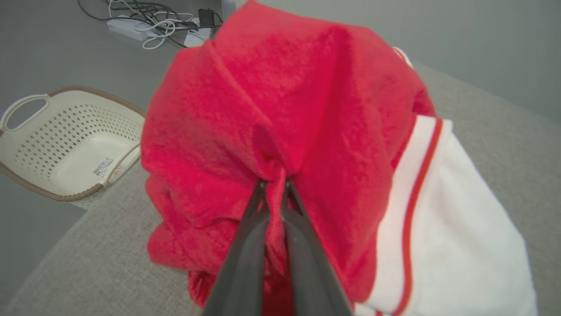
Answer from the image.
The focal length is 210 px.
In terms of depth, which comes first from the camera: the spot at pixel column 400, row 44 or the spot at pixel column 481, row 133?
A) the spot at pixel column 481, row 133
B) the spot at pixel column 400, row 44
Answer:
A)
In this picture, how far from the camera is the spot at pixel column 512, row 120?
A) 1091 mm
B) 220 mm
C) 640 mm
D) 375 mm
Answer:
B)
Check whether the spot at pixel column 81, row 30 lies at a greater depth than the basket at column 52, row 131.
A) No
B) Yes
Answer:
B)
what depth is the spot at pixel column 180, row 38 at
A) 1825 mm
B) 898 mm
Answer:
B)
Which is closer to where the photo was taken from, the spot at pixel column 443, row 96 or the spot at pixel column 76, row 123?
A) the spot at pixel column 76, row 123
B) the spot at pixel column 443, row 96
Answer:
B)
